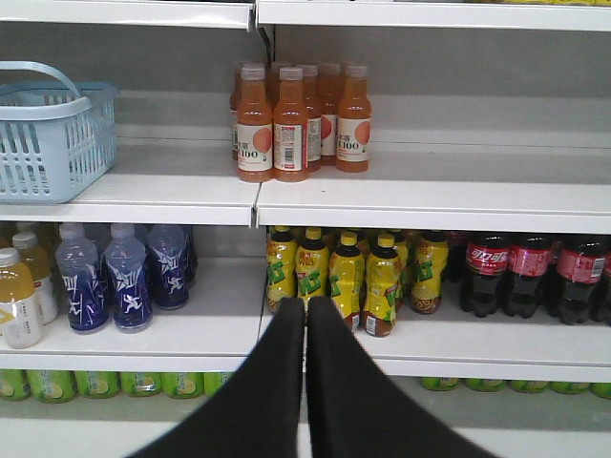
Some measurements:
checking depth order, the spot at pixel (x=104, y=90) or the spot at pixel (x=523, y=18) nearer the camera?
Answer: spot at pixel (x=523, y=18)
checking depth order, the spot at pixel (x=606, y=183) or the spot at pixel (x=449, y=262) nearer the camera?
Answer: spot at pixel (x=606, y=183)
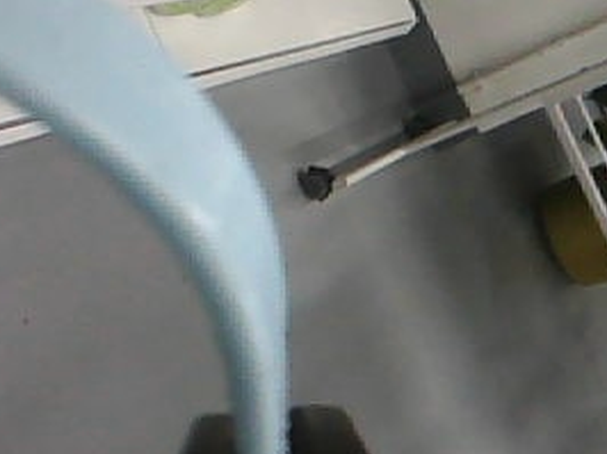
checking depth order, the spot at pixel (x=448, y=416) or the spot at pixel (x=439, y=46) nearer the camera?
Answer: spot at pixel (x=448, y=416)
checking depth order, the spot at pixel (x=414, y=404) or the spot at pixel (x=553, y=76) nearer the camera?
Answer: spot at pixel (x=414, y=404)
